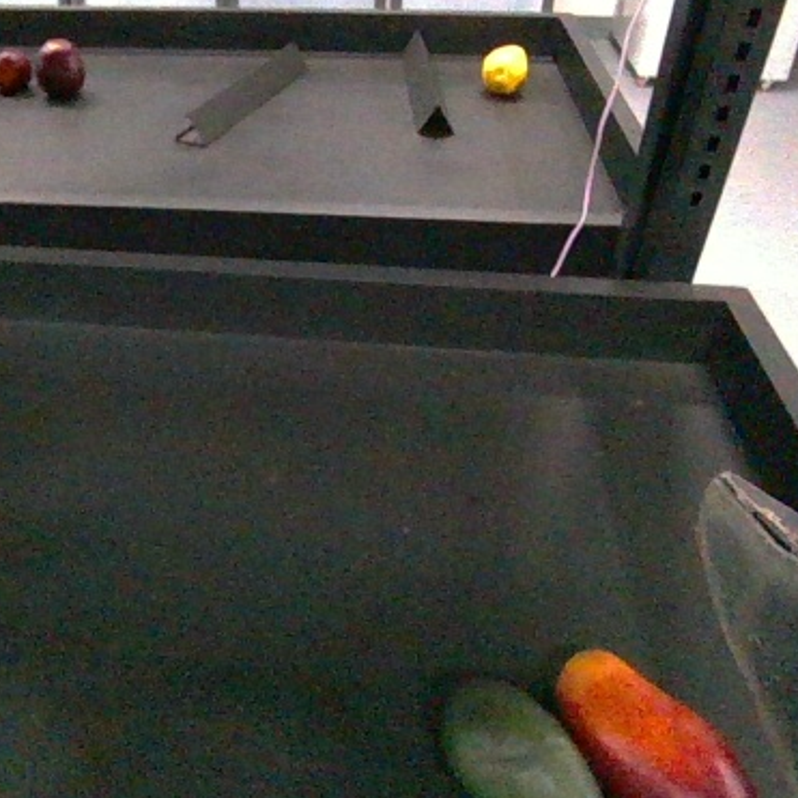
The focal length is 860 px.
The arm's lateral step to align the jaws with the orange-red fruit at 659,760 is 0.191 meters right.
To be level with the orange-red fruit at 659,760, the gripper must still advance 0.189 meters.
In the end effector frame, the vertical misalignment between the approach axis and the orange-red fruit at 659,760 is 0.356 meters down.
